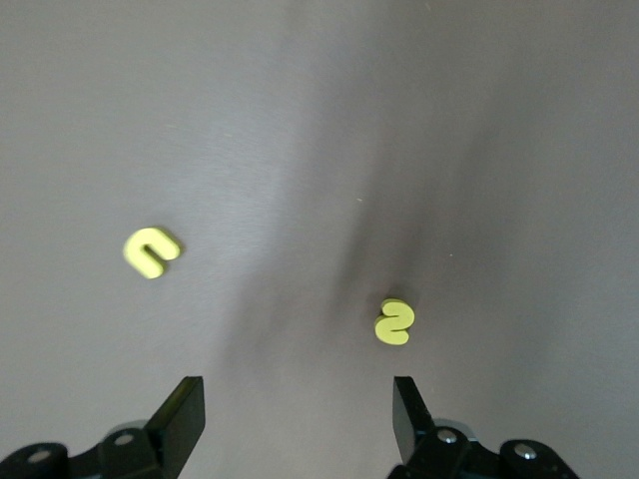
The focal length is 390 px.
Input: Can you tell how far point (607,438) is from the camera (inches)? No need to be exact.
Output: 9
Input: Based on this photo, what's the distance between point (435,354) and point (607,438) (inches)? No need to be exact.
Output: 5
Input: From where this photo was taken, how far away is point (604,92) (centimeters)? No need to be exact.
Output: 21
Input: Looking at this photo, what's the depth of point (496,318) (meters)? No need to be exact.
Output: 0.22
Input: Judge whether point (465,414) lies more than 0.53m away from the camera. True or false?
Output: False.
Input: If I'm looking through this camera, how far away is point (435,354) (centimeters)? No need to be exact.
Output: 23
